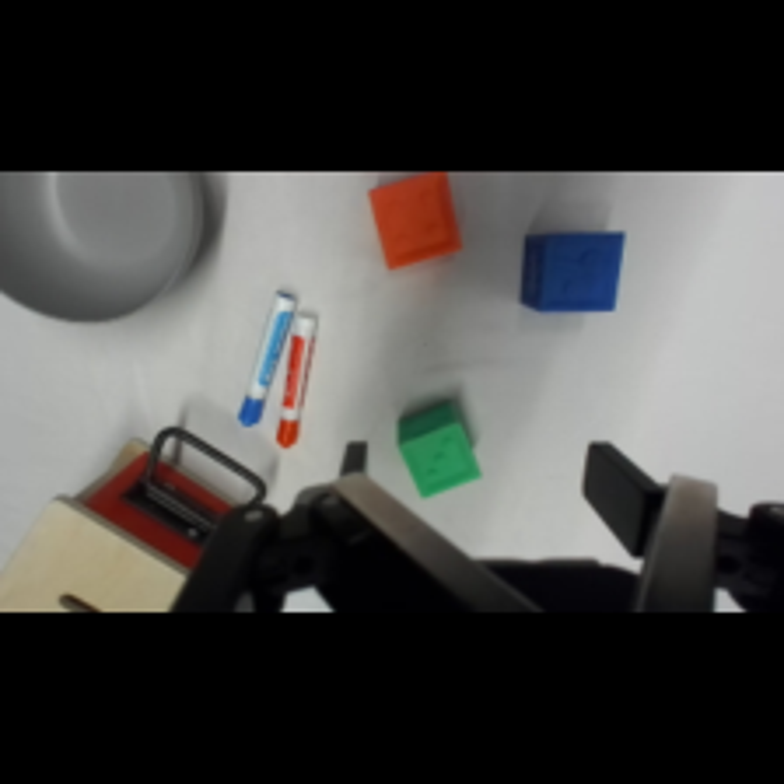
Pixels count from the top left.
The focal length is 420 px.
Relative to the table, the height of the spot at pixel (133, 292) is 1.8 cm.
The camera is 36.4 cm above the table.
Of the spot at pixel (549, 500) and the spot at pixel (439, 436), the spot at pixel (439, 436) is higher.
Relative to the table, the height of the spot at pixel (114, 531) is 9.8 cm.
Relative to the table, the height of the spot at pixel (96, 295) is 2.3 cm.
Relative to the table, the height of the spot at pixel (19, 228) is 1.9 cm.
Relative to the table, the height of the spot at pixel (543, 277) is 5.0 cm.
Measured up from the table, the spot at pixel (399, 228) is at 4.7 cm.
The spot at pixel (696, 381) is 0.0 cm above the table.
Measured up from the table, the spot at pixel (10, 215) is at 1.9 cm.
